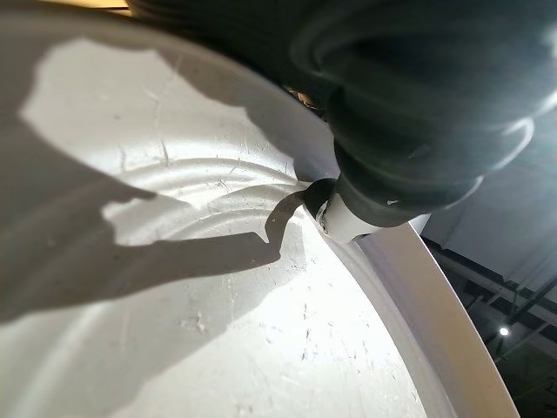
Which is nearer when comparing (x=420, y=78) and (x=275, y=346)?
(x=420, y=78)

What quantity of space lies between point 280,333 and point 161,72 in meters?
0.095

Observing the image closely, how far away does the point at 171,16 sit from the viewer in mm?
66

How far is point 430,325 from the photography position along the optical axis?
6.34 inches

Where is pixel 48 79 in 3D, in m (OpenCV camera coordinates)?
(-0.048, -0.030, 0.055)

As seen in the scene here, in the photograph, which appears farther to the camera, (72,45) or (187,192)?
(187,192)

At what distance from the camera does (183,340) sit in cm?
8.8

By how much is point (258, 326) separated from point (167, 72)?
0.289 ft

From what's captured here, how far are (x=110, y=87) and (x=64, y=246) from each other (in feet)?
0.126

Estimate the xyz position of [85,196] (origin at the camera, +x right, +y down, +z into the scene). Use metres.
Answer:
(-0.045, -0.006, 0.062)

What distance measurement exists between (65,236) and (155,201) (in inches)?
0.84

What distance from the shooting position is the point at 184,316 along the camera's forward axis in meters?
0.088

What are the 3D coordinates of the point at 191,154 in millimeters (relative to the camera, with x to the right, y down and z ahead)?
(-29, -22, 85)

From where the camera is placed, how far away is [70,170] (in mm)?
60

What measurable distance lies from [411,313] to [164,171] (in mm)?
144

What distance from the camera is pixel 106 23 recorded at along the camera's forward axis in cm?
6.0

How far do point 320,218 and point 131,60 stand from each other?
79mm

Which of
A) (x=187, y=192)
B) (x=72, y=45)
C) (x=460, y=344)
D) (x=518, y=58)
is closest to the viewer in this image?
(x=518, y=58)

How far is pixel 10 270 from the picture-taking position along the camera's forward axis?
0.159ft

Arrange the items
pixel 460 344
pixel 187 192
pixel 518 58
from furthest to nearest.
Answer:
pixel 460 344 → pixel 187 192 → pixel 518 58

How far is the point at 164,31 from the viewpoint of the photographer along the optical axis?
6.8 cm

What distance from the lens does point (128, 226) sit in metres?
0.067

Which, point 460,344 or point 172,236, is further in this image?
point 460,344
